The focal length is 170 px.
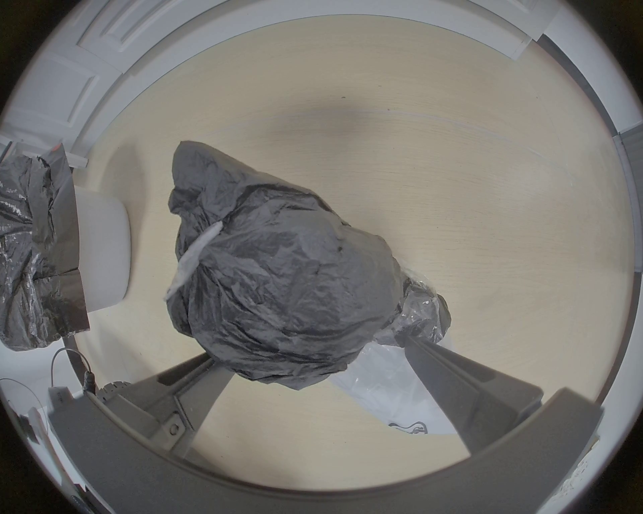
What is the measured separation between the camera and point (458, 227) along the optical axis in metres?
0.121

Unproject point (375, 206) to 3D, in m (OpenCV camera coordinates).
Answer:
(0.042, -0.039, 0.129)

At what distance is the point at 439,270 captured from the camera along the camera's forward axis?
0.405ft

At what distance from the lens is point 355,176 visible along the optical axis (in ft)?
0.428

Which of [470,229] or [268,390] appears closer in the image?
[470,229]

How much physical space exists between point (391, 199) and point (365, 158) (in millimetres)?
41

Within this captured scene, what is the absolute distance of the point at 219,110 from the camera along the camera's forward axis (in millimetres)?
146

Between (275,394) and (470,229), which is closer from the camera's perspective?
(470,229)

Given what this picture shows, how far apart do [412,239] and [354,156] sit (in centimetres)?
8.2

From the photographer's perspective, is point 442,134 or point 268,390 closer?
point 442,134

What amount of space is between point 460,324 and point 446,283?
0.042 meters

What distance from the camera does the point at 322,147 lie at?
133 mm

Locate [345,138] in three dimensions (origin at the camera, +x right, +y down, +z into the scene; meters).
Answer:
(0.021, -0.102, 0.130)

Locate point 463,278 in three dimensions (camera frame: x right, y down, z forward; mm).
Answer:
(120, 17, 121)

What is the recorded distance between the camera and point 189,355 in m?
0.156

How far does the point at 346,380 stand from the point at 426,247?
0.133 meters

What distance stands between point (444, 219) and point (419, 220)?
23 millimetres

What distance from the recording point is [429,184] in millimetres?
123

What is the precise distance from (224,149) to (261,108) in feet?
0.187

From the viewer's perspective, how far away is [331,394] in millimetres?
135

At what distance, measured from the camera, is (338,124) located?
131mm
